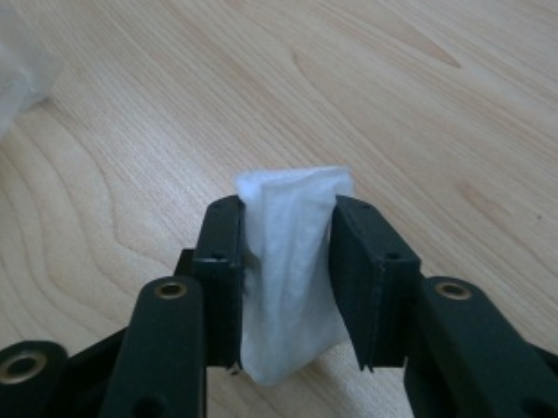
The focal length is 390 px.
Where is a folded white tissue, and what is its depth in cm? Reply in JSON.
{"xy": [287, 257], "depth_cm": 9.3}
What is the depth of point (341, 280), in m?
0.088
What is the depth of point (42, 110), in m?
0.163
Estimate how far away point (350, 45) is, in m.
0.182
